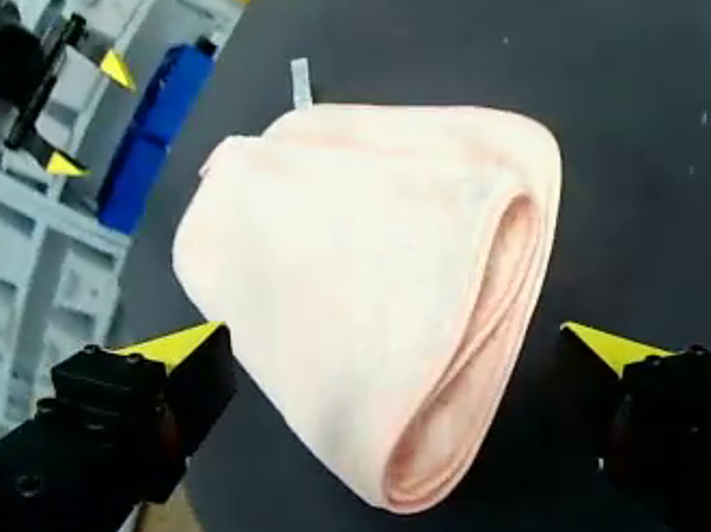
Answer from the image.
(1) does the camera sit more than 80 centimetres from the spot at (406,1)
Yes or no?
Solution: no
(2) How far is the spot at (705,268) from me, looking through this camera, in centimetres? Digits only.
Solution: 13.4
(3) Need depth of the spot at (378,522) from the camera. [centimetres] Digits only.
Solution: 21.8
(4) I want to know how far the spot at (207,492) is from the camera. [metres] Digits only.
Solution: 0.360
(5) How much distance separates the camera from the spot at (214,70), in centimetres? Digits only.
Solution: 78.1
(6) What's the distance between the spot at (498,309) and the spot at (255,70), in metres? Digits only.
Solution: 0.535
